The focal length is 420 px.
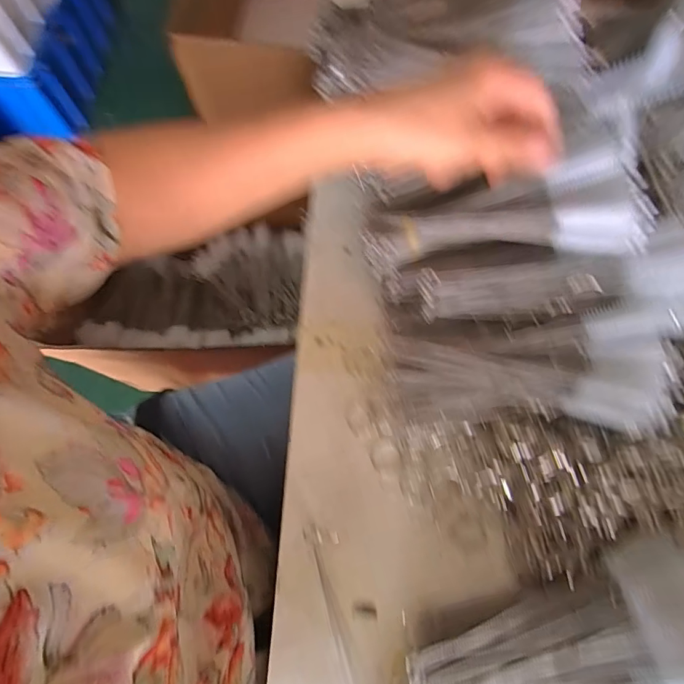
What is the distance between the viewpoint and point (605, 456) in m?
0.298

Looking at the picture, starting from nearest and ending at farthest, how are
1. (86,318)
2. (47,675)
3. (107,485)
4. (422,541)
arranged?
1. (47,675)
2. (107,485)
3. (422,541)
4. (86,318)

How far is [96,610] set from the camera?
0.606 ft

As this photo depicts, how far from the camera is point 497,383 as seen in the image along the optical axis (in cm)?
32.3

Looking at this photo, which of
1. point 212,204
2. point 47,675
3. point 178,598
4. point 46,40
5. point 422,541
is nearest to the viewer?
point 47,675

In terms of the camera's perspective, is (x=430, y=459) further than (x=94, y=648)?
Yes

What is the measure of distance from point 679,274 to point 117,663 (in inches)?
15.96

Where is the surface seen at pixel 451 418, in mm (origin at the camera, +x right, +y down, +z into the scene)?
(87, 61, 336)

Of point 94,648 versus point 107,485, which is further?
point 107,485

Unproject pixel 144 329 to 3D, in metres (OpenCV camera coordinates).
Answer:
(-0.401, -0.026, 0.855)

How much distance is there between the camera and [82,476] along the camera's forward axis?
7.99 inches

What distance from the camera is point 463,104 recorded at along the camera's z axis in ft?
0.781

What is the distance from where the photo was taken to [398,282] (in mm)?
358

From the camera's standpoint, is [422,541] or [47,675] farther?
[422,541]

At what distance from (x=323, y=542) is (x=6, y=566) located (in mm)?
206

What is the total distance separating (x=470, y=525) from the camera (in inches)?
12.73

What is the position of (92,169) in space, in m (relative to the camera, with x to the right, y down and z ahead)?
(-0.160, -0.111, 0.271)

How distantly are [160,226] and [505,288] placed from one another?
262mm

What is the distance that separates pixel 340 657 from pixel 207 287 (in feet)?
2.368

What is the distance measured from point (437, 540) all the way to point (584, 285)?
22.2cm

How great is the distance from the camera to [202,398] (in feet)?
1.506

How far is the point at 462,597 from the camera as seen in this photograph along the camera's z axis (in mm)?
307

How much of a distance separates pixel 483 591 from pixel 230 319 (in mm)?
663
